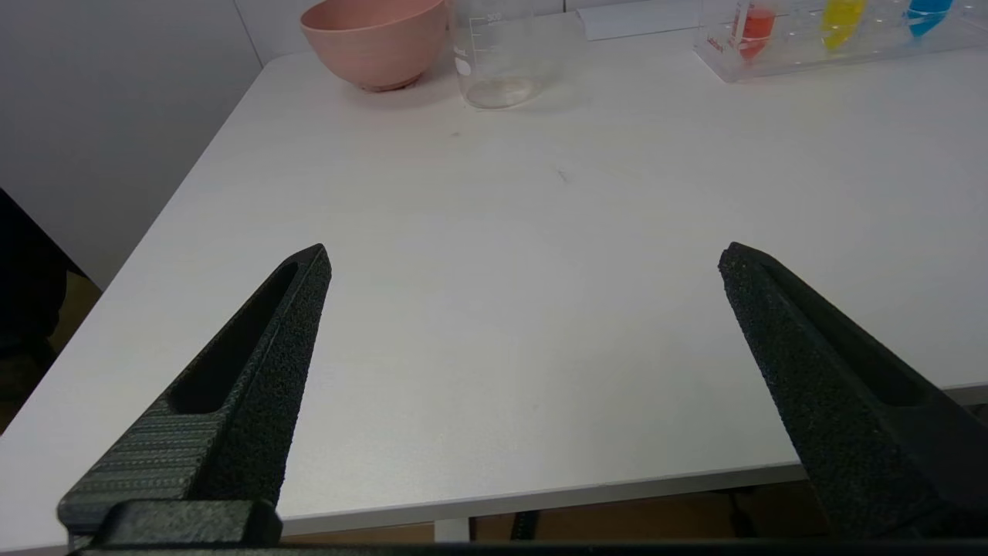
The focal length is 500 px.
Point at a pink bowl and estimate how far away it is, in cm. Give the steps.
Position in the image: (375, 37)
Edges: (311, 45), (443, 45)
Span in pixels = 443 − 311 = 132 px
Physical span ≈ 12.6 cm
Depth = focal length × physical span / span in pixels = 500 × 12.6 / 132 = 47.7 cm
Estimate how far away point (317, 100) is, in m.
0.507
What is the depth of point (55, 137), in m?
0.683
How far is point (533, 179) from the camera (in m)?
0.367
